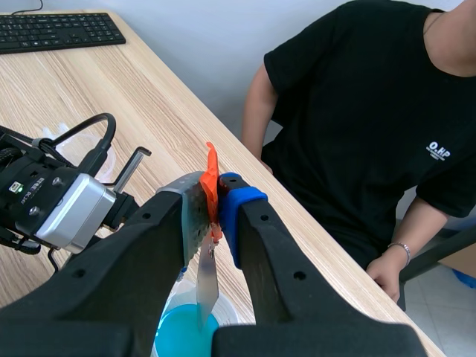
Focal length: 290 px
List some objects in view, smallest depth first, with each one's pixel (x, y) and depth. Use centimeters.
1. clear plastic cup: [184, 292]; 38.1 cm
2. clear plastic cup: [75, 148]; 48.6 cm
3. black keyboard: [18, 33]; 59.5 cm
4. black t-shirt: [367, 117]; 62.3 cm

